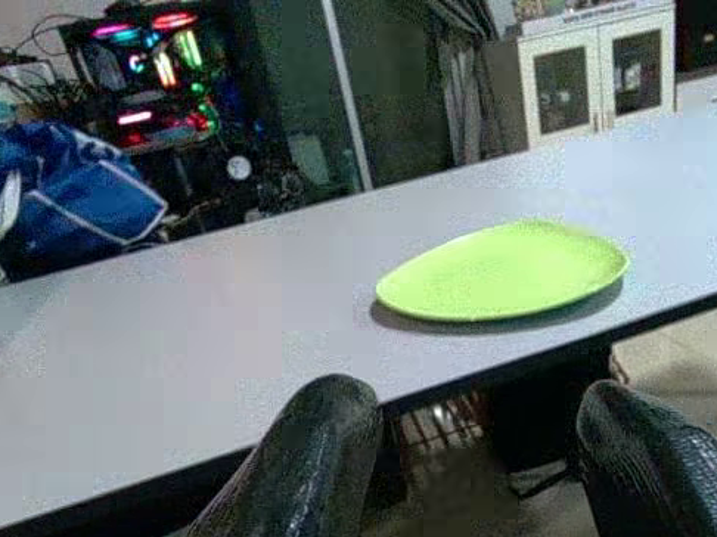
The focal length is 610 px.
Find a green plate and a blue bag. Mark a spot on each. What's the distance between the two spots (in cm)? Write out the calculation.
Green plate: pixel (505, 269), depth: about 53.9 cm
Blue bag: pixel (61, 199), depth: about 98.1 cm
Difference in the image plane: about 69.1 cm
Depth difference = 98.1 - 53.9 = 44.2 cm
Distance = sqrt(difference in the image plane^2 + depth difference^2) = sqrt(69.1^2 + 44.2^2) = 82.0 cm
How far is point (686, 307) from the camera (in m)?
0.425
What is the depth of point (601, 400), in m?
0.093
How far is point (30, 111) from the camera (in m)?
1.301
